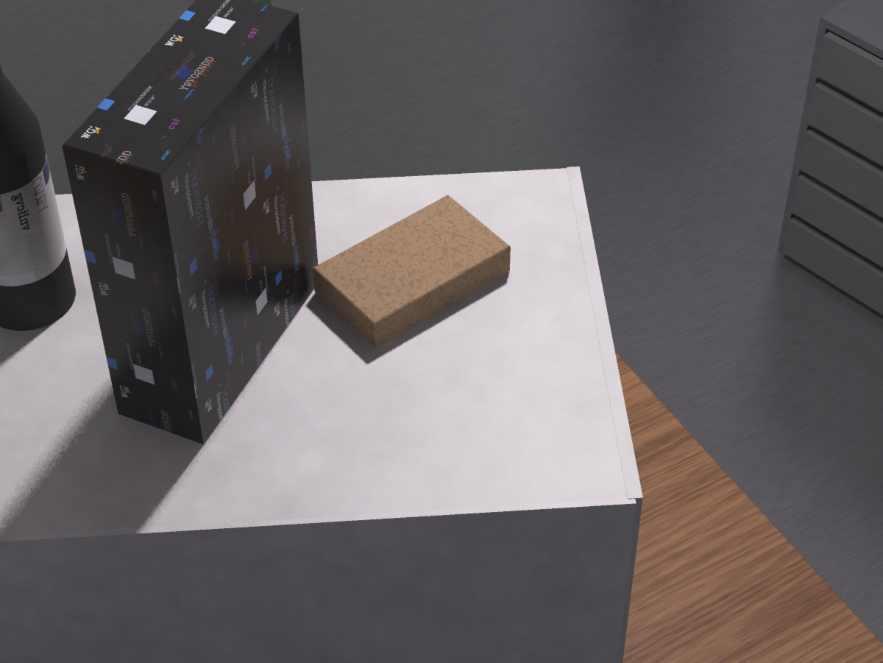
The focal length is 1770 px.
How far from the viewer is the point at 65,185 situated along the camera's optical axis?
115.13 inches

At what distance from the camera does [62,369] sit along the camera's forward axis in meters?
1.101

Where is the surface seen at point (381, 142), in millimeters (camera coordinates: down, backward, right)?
(-320, -2995, -102)

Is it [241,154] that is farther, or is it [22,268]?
[22,268]

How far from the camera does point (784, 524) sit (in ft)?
7.973

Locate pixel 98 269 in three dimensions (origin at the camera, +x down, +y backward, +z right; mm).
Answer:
(-35, -981, -190)

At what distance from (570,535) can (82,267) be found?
37.3 centimetres

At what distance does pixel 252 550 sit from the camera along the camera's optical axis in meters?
1.032

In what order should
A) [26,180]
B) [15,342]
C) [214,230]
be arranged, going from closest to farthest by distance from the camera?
1. [214,230]
2. [26,180]
3. [15,342]

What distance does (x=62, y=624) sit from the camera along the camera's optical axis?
1071 millimetres

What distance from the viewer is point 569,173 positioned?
1225 mm

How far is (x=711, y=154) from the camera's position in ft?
9.741

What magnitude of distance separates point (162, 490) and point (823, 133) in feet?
5.788

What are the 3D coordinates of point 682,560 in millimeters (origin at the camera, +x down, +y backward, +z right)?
(186, -1437, 196)

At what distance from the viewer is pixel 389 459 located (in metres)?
1.049

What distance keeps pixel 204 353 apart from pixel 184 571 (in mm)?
131

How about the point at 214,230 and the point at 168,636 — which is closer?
the point at 214,230

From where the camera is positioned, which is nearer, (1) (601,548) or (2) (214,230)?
(2) (214,230)

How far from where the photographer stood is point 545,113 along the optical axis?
304.7 centimetres

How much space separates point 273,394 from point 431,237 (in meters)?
0.152

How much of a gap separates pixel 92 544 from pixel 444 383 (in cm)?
23.4

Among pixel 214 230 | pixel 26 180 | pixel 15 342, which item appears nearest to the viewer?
pixel 214 230

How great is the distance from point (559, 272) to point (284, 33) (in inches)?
10.57
